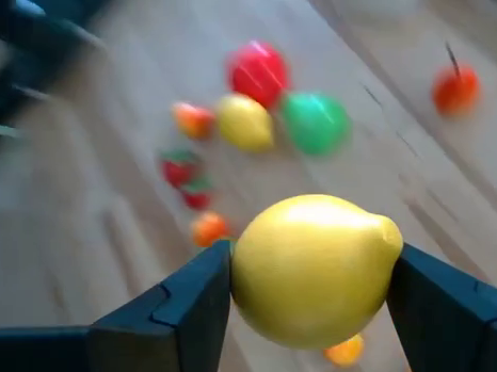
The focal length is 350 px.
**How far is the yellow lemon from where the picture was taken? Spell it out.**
Eight centimetres.

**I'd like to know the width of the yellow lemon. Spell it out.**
Four centimetres.

